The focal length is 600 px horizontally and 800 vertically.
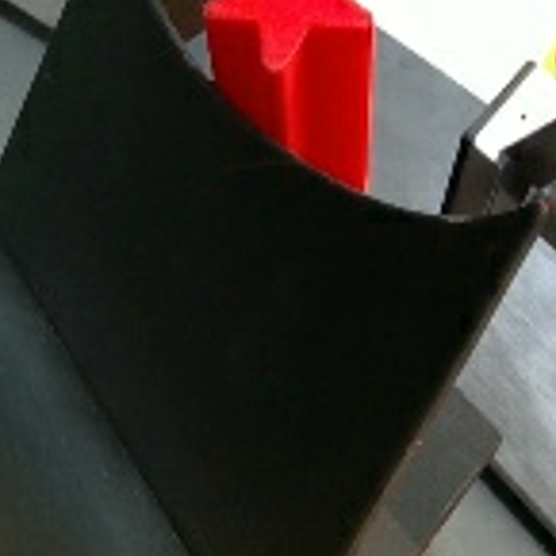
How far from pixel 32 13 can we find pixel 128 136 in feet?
0.900

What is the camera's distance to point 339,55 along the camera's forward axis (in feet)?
0.387

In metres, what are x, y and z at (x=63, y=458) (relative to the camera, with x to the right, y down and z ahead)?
(-0.040, 0.025, 0.110)

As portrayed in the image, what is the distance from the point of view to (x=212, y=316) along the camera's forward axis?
0.390ft

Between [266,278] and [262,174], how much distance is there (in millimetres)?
15

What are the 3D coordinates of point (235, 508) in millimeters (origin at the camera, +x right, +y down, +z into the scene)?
(-8, 32, 112)

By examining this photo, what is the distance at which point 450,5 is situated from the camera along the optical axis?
56.3 centimetres

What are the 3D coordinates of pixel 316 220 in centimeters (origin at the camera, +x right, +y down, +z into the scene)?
(0.7, -0.8, 10.9)

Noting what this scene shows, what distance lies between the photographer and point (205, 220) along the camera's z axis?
12.2cm

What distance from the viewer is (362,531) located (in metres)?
0.102

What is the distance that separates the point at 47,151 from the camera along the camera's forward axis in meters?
0.149

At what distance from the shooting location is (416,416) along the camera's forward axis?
9.8cm

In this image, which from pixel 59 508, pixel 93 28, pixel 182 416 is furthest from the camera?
pixel 93 28

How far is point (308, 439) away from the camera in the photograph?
10.6 centimetres

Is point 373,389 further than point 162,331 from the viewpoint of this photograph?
No

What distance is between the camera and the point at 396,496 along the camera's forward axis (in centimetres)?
17.7

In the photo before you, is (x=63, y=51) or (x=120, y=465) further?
(x=63, y=51)

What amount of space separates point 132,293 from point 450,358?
0.069 meters

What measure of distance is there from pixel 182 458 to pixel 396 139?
0.342 meters

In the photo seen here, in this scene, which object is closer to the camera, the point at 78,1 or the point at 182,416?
the point at 182,416

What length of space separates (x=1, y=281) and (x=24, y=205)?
0.019m

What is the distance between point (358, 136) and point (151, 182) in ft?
0.149

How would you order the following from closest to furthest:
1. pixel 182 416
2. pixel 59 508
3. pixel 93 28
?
pixel 59 508 → pixel 182 416 → pixel 93 28
